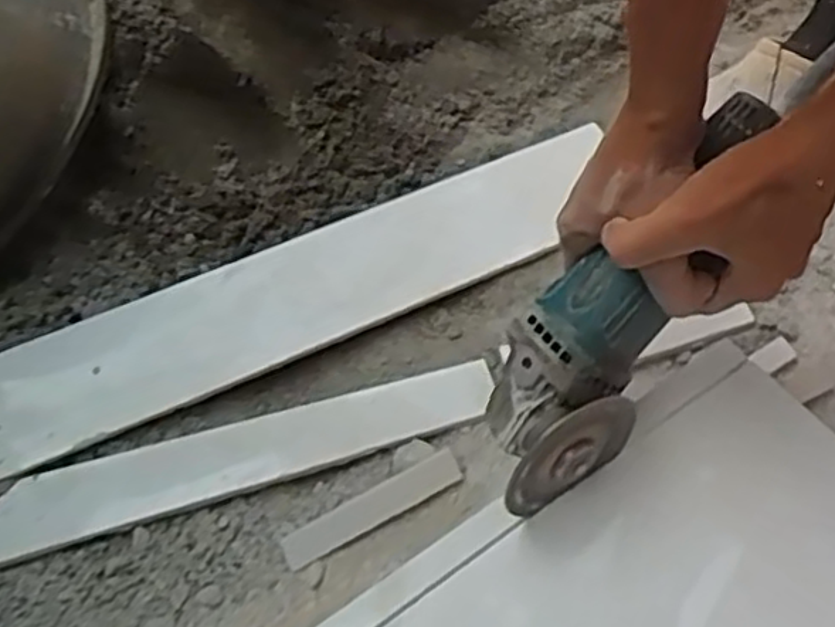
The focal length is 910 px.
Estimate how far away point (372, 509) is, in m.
0.62
